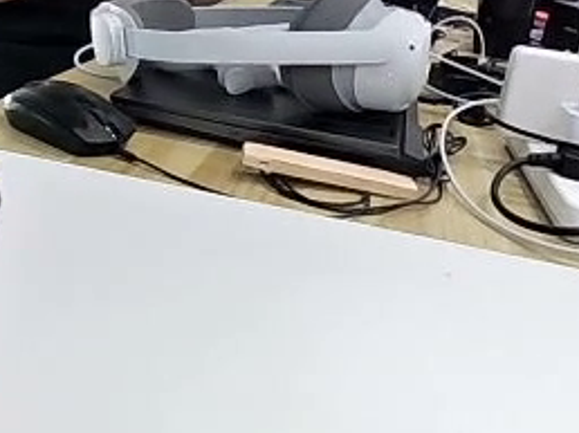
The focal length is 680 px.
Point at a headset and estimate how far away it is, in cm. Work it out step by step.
Position in the image: (348, 52)
Endpoints: (93, 42), (429, 42)
Size in pixels = 429 − 93 = 336 px
Physical size ≈ 28.3 cm
Distance from the camera = focal length × physical size ÷ size in pixels = 680 × 28.3 ÷ 336 = 57.3 cm
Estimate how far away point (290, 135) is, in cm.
54.6
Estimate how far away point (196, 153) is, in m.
0.540
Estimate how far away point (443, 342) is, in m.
0.342
